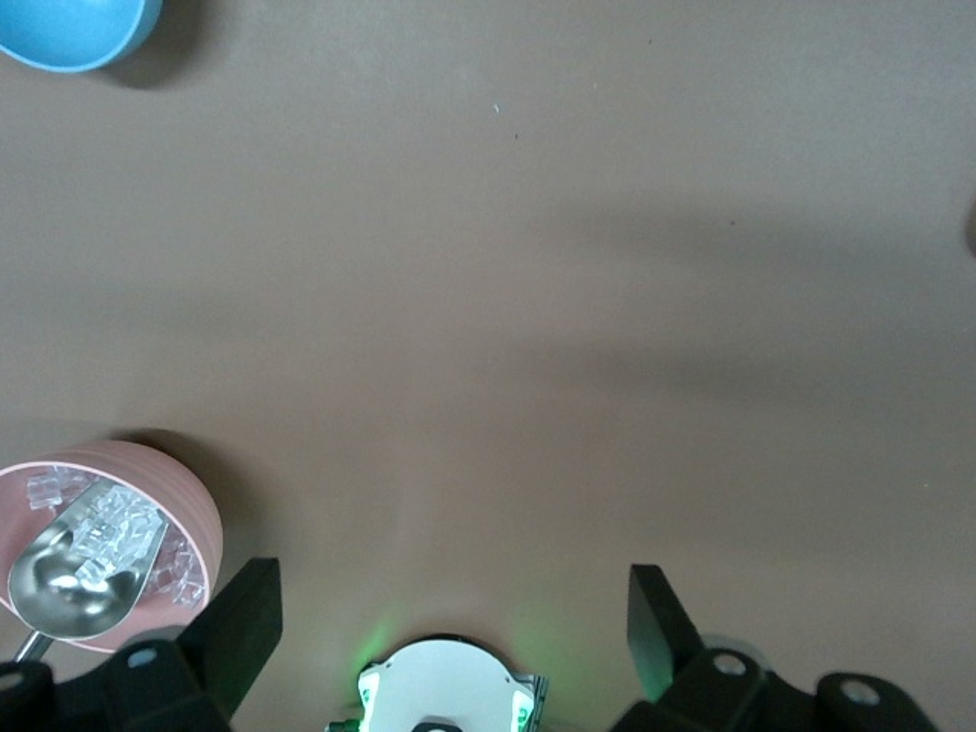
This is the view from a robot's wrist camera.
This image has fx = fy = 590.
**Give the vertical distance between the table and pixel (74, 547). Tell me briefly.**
It's 6.5 centimetres up.

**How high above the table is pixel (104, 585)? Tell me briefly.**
Its height is 7.3 centimetres.

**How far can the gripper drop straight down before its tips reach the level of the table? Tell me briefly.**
The tips are 32.5 centimetres up.

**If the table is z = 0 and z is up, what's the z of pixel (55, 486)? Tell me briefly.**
Its height is 4.6 centimetres.

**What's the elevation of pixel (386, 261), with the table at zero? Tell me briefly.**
Its height is 0.0 centimetres.

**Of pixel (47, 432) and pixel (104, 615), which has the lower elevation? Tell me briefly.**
It's pixel (47, 432).

